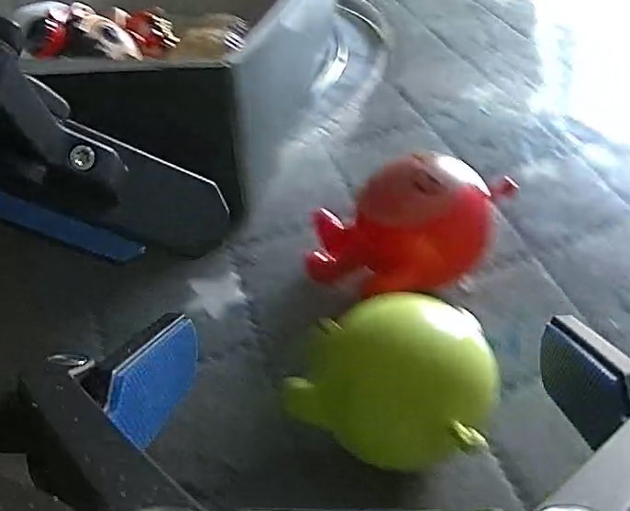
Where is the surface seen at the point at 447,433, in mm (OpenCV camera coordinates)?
(34, 48, 176)

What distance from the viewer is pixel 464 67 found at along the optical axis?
37.7cm

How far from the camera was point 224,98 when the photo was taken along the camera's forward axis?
0.25 metres

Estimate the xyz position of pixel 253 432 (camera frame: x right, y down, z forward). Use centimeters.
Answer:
(-2.0, 5.7, 21.3)

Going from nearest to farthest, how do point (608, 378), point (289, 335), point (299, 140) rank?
point (608, 378) < point (289, 335) < point (299, 140)

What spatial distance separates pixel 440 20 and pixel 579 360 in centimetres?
36.0

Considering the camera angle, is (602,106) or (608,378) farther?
(602,106)

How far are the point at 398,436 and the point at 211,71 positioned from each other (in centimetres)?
14.6

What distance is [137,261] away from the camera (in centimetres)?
27.6

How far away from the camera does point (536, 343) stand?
229 millimetres

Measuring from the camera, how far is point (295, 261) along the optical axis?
0.885 ft

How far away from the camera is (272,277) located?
264 mm

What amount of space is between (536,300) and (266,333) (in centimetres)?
9.9

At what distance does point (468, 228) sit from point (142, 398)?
0.457 ft

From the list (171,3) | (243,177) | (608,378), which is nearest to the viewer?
(608,378)

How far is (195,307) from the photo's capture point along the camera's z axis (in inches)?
10.02

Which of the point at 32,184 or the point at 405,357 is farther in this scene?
the point at 405,357

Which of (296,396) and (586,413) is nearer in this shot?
(586,413)

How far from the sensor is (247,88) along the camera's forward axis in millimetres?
254

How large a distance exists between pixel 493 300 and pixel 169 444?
12.5 cm

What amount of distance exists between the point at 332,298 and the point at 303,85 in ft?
0.40

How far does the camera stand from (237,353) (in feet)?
0.78

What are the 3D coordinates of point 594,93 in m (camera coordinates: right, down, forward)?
(0.155, -0.087, 0.348)
